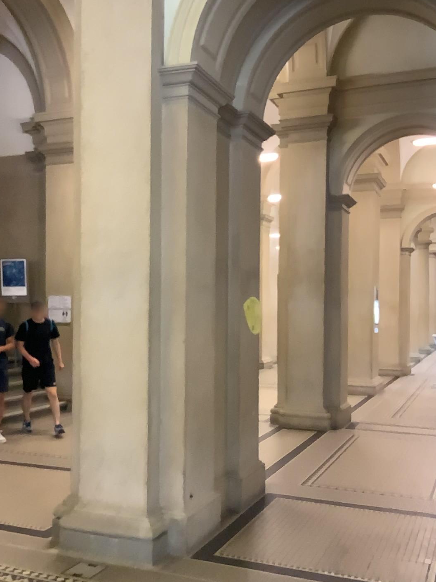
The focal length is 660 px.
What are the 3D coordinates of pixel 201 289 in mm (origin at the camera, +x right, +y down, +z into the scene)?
(-116, -9, 4754)

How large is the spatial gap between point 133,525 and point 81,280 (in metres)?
1.67

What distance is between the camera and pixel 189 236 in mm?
4705

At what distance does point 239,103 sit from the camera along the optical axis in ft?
16.1

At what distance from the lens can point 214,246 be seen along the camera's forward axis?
4.83 metres

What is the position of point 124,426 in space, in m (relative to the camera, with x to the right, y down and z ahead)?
(-0.61, 0.88, 4.32)

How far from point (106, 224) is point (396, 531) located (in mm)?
2939

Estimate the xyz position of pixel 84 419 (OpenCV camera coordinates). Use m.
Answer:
(-0.90, 0.87, 4.45)

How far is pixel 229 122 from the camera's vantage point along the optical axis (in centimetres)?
490

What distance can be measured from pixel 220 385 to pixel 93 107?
214 cm

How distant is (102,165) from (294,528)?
2.88 m

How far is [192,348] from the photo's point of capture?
4.68 m

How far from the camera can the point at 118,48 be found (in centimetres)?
441

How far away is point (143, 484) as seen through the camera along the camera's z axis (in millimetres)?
4328

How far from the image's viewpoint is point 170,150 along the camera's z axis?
4.54 meters

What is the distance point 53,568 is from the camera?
3.98 metres
